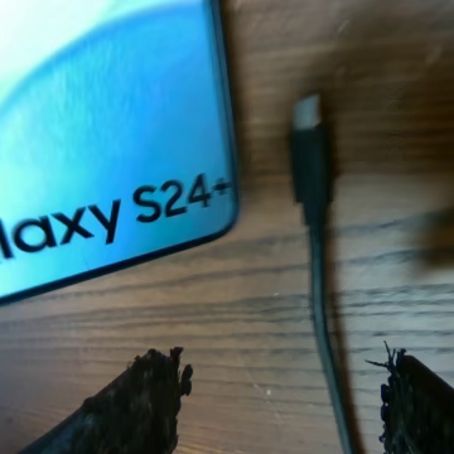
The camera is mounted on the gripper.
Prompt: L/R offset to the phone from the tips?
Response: 4.6 centimeters left.

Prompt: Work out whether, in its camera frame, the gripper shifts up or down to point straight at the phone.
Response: Up.

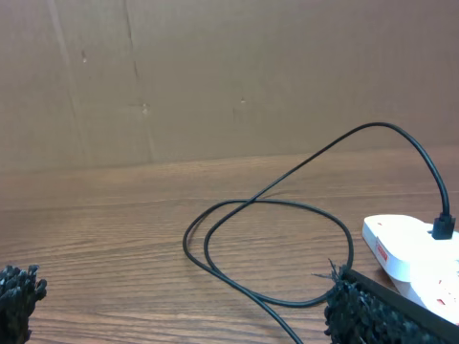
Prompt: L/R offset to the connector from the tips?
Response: 23.8 centimeters right.

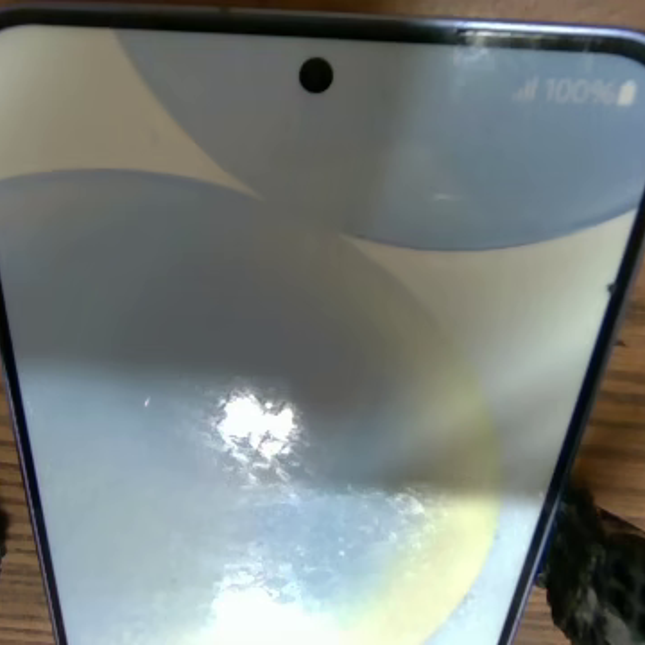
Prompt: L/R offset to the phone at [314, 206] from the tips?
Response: 0.5 centimeters right.

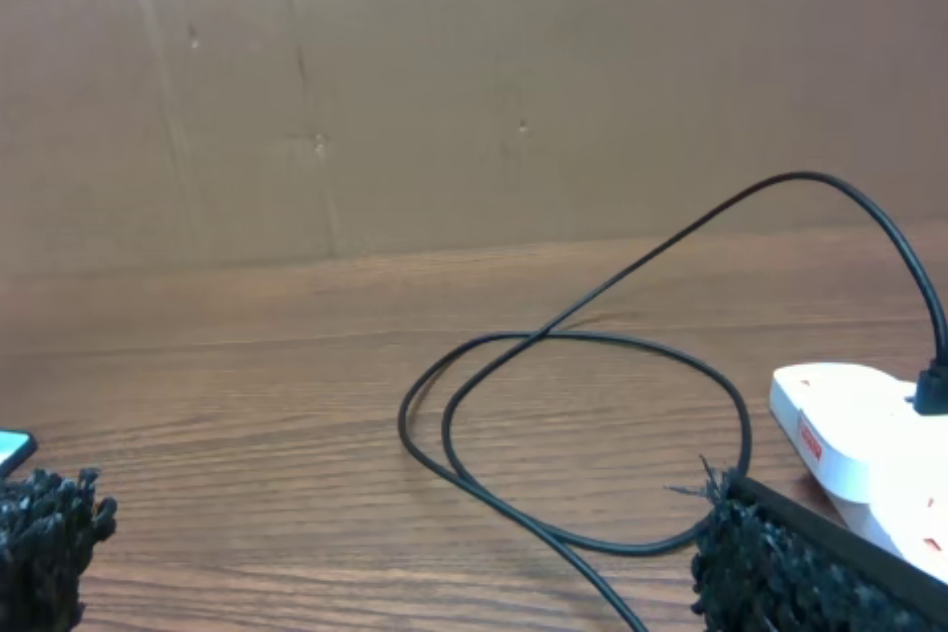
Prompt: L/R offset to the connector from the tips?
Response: 23.8 centimeters right.

